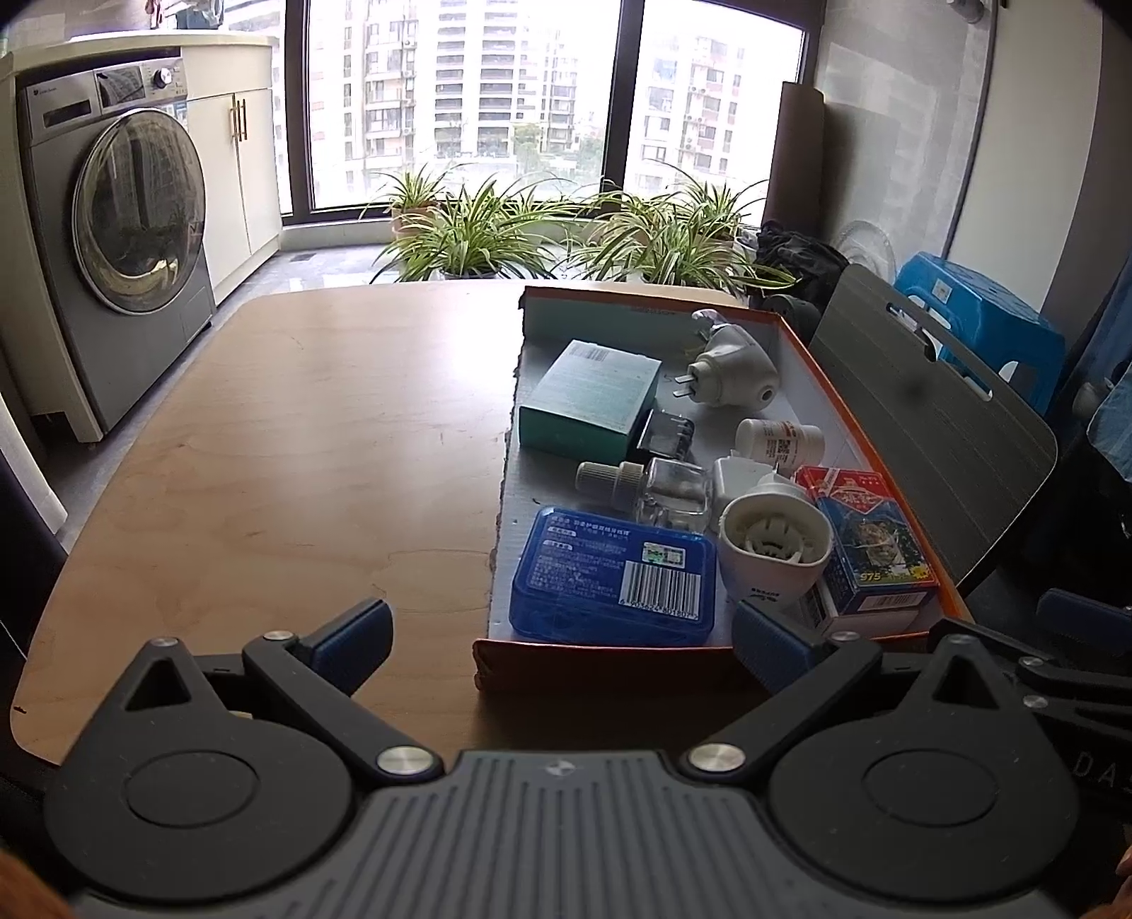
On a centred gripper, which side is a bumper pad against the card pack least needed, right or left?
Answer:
left
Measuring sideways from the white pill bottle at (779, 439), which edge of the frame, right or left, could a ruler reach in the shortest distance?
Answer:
right
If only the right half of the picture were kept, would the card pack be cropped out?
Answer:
no
